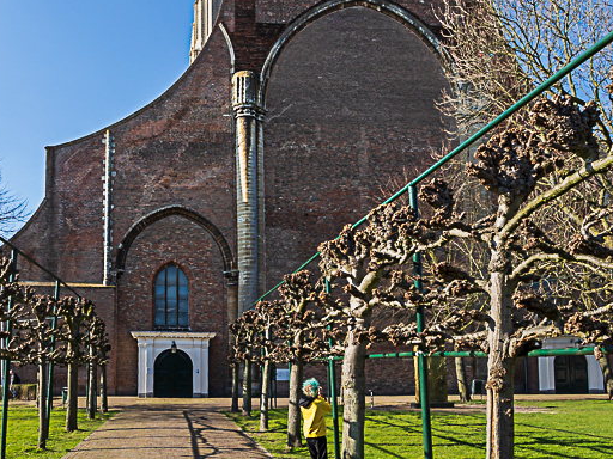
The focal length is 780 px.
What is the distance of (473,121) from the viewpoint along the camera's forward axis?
29206 mm

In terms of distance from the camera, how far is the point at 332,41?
117 ft

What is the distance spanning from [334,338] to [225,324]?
71.5ft

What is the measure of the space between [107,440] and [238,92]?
2053cm

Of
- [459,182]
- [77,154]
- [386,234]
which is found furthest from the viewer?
[77,154]

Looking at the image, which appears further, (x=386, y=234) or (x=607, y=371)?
(x=607, y=371)

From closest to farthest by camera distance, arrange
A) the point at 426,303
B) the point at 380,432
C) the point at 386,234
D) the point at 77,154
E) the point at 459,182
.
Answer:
1. the point at 426,303
2. the point at 386,234
3. the point at 380,432
4. the point at 459,182
5. the point at 77,154

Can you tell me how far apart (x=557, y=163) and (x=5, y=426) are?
10285 millimetres

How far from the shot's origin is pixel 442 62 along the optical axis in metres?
36.6

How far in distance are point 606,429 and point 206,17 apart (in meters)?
53.4

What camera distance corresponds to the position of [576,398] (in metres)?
34.4

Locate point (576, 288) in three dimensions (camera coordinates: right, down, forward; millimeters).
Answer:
(7325, 1593, 22716)

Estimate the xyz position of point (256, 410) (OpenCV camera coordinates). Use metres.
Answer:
(-1.73, 6.14, 26.66)

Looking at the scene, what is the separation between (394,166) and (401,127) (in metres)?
1.93

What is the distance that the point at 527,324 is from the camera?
283 inches

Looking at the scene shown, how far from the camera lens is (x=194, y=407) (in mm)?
28710

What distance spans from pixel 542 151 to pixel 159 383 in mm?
29235

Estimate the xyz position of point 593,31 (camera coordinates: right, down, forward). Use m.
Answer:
(6.93, -4.87, 19.93)

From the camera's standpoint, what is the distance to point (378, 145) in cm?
3540

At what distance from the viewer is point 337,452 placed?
12.7m

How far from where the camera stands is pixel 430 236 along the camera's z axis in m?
8.99

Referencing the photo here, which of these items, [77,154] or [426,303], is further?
[77,154]

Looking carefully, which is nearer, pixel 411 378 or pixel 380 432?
pixel 380 432
